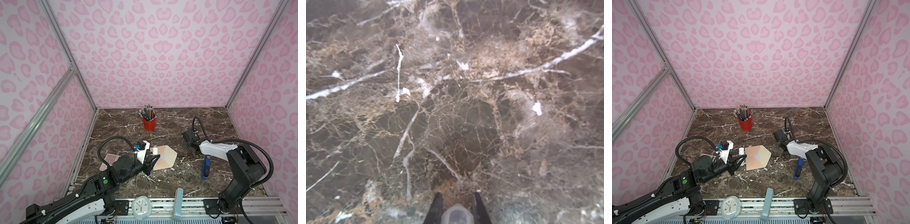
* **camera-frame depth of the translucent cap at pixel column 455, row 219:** 10.4 cm.
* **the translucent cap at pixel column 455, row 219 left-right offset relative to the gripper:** 0.1 cm to the right.
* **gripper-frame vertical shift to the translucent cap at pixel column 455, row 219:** 2.8 cm down.
